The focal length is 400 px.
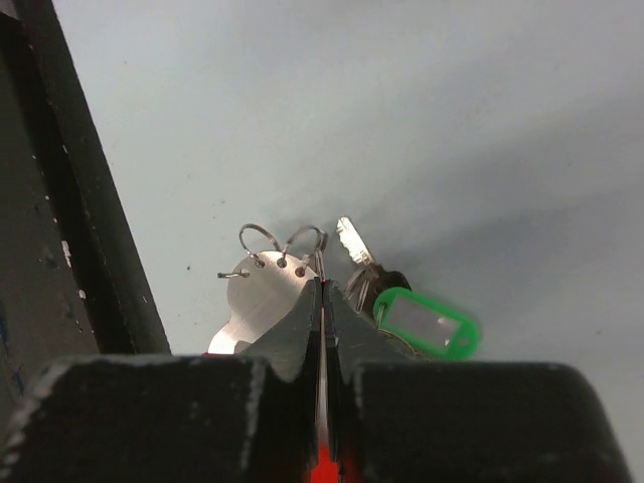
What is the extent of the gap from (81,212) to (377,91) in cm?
18.6

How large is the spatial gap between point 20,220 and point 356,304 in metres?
0.201

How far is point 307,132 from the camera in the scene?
0.190 m

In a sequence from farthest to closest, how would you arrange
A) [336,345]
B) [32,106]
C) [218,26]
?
[32,106], [218,26], [336,345]

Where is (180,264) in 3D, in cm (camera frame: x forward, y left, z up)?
(21.0, 7.8, -1.1)

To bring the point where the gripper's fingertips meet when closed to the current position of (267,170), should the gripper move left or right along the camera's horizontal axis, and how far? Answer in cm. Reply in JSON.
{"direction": "left", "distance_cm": 2.8}

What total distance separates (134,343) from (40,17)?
201mm

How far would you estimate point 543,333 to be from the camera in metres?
0.173

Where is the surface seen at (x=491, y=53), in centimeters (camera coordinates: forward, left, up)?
(17.0, -7.2, 8.3)

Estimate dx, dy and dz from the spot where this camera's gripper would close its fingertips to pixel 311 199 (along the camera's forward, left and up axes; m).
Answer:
(0.042, 0.006, 0.038)

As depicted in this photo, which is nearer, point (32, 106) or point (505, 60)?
point (505, 60)

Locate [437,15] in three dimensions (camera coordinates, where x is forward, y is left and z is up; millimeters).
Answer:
(173, -49, 102)

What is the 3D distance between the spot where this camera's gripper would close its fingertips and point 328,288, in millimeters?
18

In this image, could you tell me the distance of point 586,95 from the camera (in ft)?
0.534

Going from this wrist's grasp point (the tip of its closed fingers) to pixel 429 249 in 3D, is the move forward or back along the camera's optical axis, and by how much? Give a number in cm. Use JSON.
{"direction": "forward", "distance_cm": 3.2}

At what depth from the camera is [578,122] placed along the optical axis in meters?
0.164

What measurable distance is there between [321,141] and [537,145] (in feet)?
0.315

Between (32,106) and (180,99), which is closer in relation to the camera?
(180,99)

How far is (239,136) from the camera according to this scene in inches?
7.77

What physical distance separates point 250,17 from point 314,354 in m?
0.177

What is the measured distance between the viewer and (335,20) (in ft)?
0.600

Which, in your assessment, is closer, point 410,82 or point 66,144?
point 410,82

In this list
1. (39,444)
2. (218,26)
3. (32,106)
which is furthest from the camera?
(32,106)

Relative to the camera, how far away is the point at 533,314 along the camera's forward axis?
173 mm

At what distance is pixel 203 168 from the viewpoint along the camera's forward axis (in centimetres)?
20.3

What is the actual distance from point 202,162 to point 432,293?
132 millimetres

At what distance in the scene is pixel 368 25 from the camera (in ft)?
0.590
